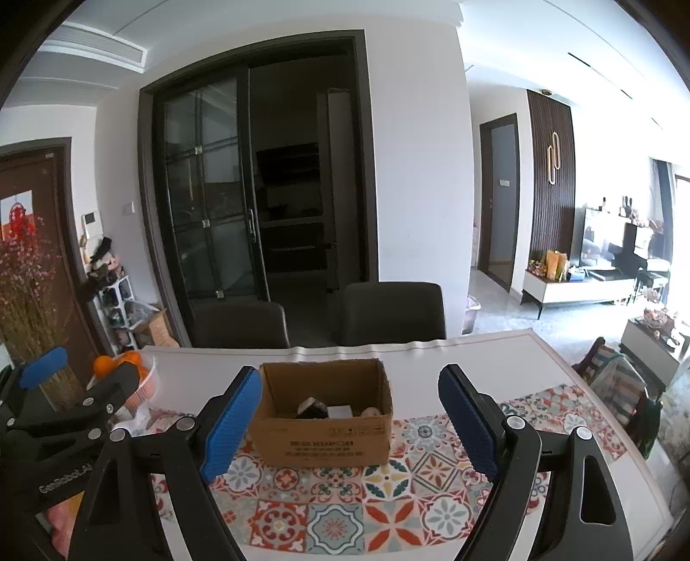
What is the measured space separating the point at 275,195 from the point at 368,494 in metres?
3.468

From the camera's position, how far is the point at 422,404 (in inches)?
21.93

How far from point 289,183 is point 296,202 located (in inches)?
10.48

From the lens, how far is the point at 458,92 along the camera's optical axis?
3.699 ft

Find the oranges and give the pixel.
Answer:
(117, 363)

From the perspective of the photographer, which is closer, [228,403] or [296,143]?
[228,403]

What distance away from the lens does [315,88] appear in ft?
7.822

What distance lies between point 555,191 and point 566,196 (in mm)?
184

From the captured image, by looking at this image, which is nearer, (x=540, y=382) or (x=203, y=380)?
(x=540, y=382)

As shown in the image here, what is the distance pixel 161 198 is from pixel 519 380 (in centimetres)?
214.9

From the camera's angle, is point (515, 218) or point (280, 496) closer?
point (280, 496)

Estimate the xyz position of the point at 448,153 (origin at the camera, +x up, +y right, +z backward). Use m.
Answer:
(0.824, 0.571, -1.294)

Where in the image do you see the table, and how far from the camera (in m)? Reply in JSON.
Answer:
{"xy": [475, 358], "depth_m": 0.684}

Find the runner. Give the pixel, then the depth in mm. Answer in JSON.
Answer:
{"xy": [371, 496], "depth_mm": 360}

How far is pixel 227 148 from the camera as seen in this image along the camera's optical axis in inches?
53.27

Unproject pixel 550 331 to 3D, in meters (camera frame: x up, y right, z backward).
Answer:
(-0.321, 1.883, -1.950)

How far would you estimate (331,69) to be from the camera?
2.086 m

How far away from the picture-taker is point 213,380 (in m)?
0.656

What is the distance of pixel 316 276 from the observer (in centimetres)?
352.0

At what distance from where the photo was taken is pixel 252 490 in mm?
367

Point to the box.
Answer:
[324,414]
